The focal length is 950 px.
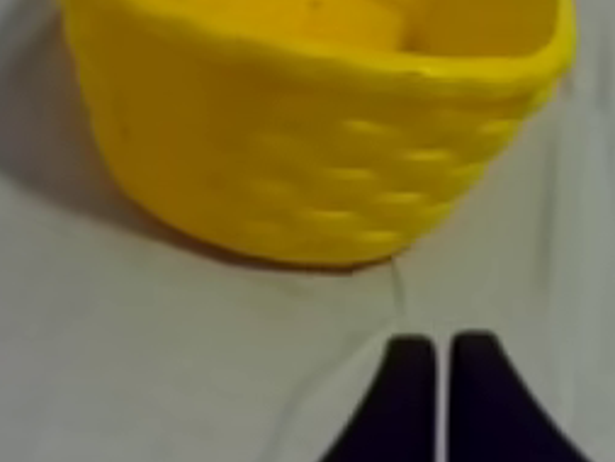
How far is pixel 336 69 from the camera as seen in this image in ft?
0.90

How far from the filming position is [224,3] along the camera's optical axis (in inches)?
18.77

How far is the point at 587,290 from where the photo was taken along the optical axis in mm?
400

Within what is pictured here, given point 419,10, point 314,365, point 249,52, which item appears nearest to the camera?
point 249,52

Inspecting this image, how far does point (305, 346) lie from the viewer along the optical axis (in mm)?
349

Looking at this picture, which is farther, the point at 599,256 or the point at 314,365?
the point at 599,256

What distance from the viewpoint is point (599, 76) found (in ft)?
1.74

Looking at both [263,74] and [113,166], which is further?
[113,166]

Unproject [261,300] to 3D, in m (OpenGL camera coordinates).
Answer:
(-0.018, -0.026, -0.361)

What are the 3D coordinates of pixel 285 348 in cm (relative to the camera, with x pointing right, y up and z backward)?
(-0.8, -4.3, -34.6)

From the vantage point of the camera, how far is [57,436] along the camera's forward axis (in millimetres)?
303

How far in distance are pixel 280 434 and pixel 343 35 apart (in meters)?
0.24

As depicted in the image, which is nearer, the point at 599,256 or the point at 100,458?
the point at 100,458

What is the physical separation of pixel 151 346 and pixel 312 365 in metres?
0.06

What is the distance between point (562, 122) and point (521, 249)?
0.352 ft

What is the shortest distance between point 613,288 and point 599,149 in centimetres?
10.3

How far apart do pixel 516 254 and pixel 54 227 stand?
19.8 cm

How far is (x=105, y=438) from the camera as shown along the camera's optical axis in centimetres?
30.6

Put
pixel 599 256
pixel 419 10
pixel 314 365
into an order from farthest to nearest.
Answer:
1. pixel 419 10
2. pixel 599 256
3. pixel 314 365

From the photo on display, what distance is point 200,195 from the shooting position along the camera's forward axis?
339mm

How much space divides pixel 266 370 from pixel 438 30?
21.7cm

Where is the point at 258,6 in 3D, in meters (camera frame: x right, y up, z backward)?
(-0.027, 0.117, -0.482)

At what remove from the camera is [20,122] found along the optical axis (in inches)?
15.94
